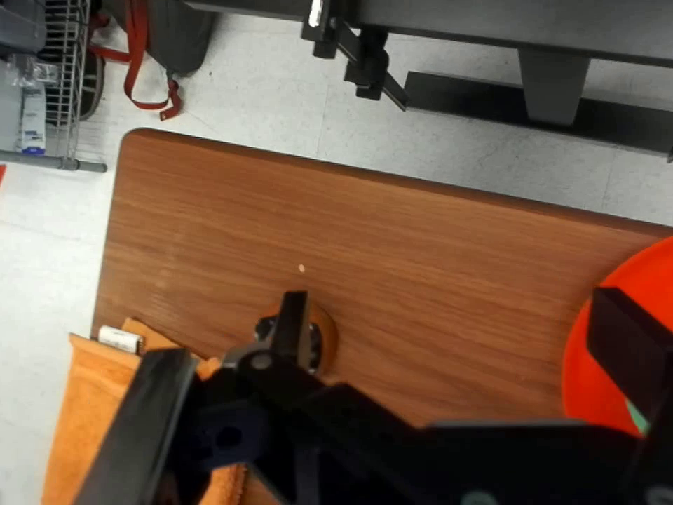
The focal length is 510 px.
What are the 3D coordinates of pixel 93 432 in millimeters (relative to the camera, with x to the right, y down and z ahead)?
(-203, 151, 441)

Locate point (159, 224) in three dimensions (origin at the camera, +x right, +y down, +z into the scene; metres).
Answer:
(-0.149, -0.024, 0.441)

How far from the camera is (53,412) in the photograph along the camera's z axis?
1.660 m

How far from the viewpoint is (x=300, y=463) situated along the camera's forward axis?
9.7 cm

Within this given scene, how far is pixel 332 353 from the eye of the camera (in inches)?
14.61

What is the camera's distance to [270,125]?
1280mm

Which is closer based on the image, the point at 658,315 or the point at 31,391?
the point at 658,315

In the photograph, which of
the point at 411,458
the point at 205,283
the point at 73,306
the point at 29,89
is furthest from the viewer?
the point at 73,306

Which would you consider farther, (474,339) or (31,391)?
(31,391)

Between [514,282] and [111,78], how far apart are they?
1.449 m

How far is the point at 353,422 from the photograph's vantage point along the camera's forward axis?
0.289 feet

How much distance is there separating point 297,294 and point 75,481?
0.412 meters

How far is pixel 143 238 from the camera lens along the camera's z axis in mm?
447

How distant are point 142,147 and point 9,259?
1537mm

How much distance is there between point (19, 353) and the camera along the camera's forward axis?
170.6 centimetres

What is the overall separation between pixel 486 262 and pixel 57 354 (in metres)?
1.650

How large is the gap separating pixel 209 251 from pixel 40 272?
1.476 m

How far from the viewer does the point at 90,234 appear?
1.557 meters

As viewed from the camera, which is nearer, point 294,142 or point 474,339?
point 474,339

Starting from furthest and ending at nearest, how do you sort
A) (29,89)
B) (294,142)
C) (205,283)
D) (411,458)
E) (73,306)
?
(73,306), (29,89), (294,142), (205,283), (411,458)

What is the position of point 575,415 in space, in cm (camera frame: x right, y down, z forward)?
(14.4, 9.8, 30.4)

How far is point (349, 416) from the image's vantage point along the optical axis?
0.293 feet

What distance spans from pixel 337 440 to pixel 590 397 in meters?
0.274
